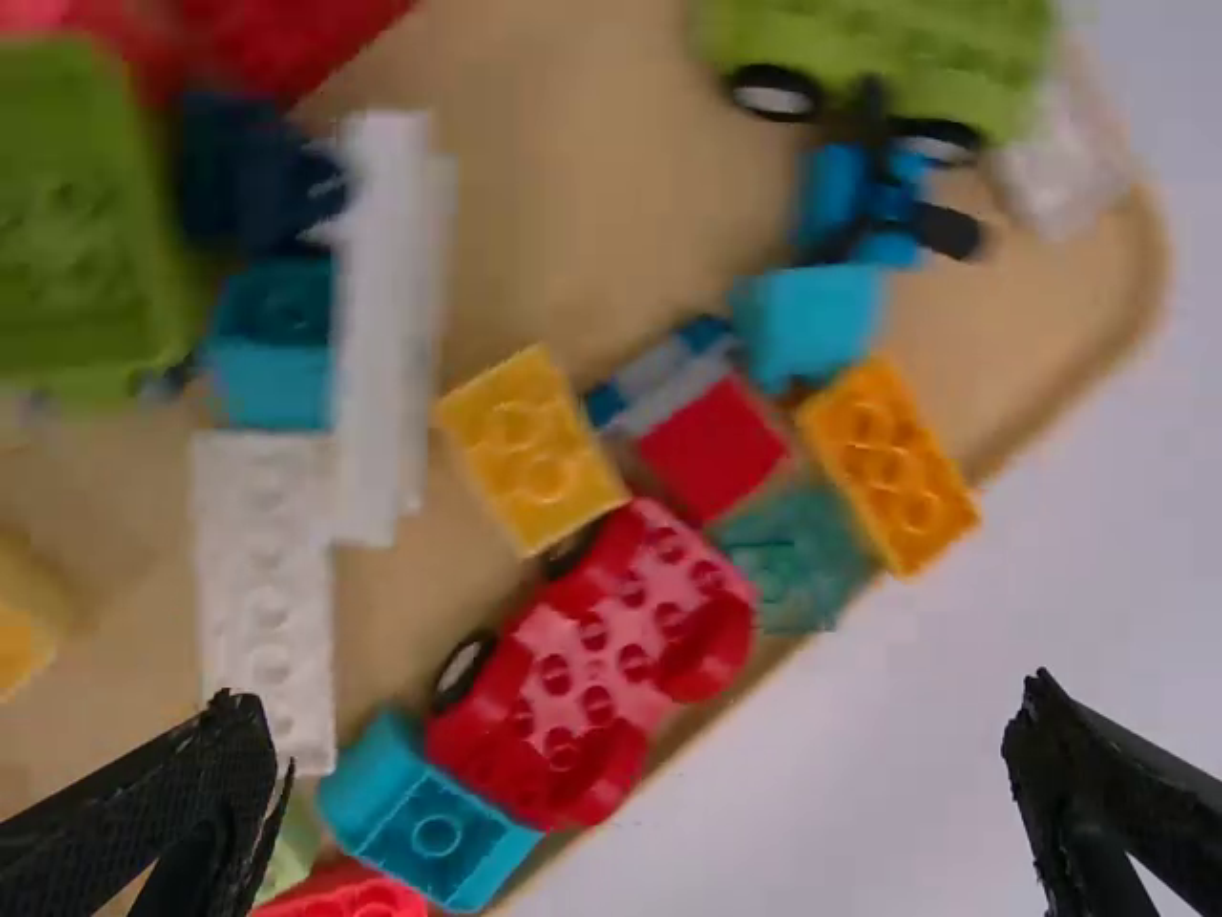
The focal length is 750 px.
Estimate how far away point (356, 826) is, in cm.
20.2
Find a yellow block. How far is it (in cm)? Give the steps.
Location: (531, 447)
Opposite edges: (483, 371), (572, 532)
Apparent size = √((572 − 483)² + (532 − 371)²) = 184 px
Real size ≈ 4.8 cm
Distance from the camera = focal length × real size ÷ apparent size = 750 × 4.8 ÷ 184 = 19.6 cm
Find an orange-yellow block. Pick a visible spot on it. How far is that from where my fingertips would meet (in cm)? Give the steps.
Where the fingertips would meet: pixel (631, 736), depth ≈ 9.5 cm
Orange-yellow block: pixel (890, 465), depth ≈ 22.0 cm
Forward = object depth − fingertip depth = 22.0 − 9.5 = 12.5 cm
Right of the fingertips ≈ 7.7 cm
Down from the fingertips ≈ -3.5 cm
Total distance = √(forward² + right² + down²) = √(12.5² + 7.7² + (-3.5)²) = 15.1 cm
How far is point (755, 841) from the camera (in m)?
0.260
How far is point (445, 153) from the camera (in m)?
0.203
